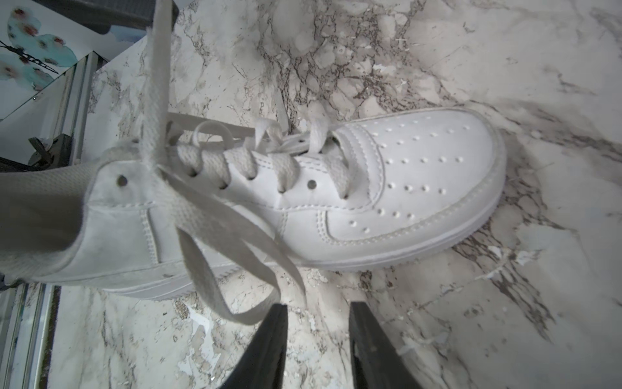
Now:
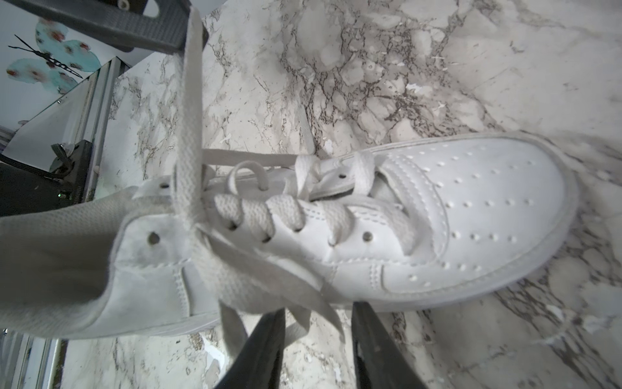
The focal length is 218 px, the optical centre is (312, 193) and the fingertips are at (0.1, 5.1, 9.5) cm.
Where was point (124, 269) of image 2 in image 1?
[96, 208]
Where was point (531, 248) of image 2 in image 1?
[459, 199]
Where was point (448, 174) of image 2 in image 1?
[392, 138]
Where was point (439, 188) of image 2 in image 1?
[383, 148]
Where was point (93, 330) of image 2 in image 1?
[68, 271]
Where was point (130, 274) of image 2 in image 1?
[101, 213]
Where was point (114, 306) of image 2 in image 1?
[87, 246]
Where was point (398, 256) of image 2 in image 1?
[338, 202]
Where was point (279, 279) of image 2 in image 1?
[232, 218]
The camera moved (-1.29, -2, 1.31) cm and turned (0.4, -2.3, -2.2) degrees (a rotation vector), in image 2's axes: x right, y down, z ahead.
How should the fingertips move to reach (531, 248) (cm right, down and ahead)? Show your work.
Match in image 1: (459, 199)
Lens distortion: small
Corrected for the turn = (459, 199) rotated by (-0.4, 2.3, 2.2) degrees = (472, 207)
Shift in x = 472 - 531 = -59 px
Pixels from centre = 472 - 312 = 160 px
Depth = (focal length * move right - pixels from centre * move ahead) / shift = (218 * (-1.29) - 160 * 1.31) / (-59) = (-281.22 - 209.6) / (-59) = -490.82 / (-59) = 8.3 cm
Right of the camera = (x - centre x) * depth / focal length = (531 - 312) * 8.3 / 218 = 8.3 cm
Down from the camera = (y - centre y) * depth / focal length = (248 - 193) * 8.3 / 218 = 2.1 cm
From the fingertips = (right, down, depth) - fingertips = (8.3, 2.1, 8.3) - (0.1, 5.1, 9.5) = (8.2, -3.0, -1.2) cm
Between the fingers? no
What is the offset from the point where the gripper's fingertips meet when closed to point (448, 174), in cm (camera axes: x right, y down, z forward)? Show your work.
Match in image 1: (392, 138)
Lens distortion: small
Corrected for the turn = (392, 138) rotated by (-0.4, 2.3, 2.2) degrees = (404, 142)
Shift in x = 404 - 448 = -44 px
Pixels from centre = 404 - 312 = 92 px
Depth = (focal length * move right - pixels from centre * move ahead) / shift = (218 * (-1.29) - 92 * 1.31) / (-44) = (-281.22 - 120.52) / (-44) = -401.74 / (-44) = 9.1 cm
Right of the camera = (x - centre x) * depth / focal length = (448 - 312) * 9.1 / 218 = 5.7 cm
Down from the camera = (y - centre y) * depth / focal length = (174 - 193) * 9.1 / 218 = -0.8 cm
From the fingertips = (right, down, depth) - fingertips = (5.7, -0.8, 9.1) - (0.1, 5.1, 9.5) = (5.6, -5.9, -0.4) cm
Between the fingers? no
